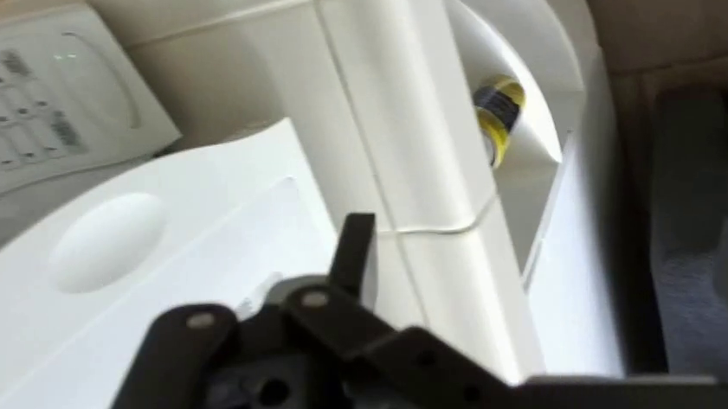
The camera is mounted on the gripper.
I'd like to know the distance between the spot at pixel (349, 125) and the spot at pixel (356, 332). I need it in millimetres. 288
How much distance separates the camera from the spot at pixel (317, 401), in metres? 0.121
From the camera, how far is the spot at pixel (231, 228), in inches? 12.7
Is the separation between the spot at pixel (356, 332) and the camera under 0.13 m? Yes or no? Yes.
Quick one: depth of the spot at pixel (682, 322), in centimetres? 70.8
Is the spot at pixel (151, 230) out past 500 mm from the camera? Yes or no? No.
